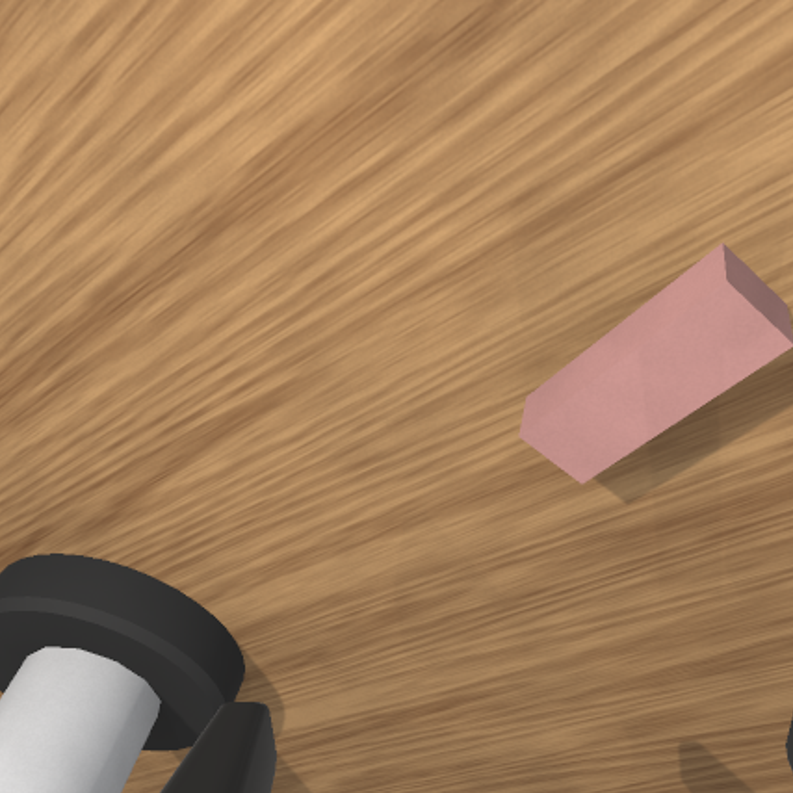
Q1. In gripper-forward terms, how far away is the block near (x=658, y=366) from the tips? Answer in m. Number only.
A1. 0.061

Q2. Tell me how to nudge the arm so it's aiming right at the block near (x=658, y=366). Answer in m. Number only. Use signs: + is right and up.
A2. 0.028, 0.030

